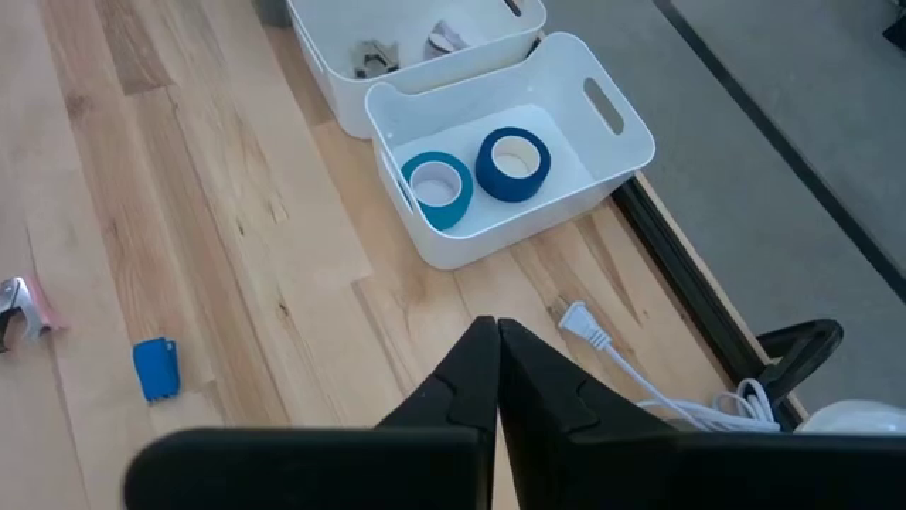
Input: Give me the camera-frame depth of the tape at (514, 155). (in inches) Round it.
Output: ~16 in
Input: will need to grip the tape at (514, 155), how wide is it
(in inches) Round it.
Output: ~2 in
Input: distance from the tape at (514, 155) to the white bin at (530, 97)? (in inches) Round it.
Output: ~3 in
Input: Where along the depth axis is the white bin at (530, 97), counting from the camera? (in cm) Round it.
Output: ~43 cm
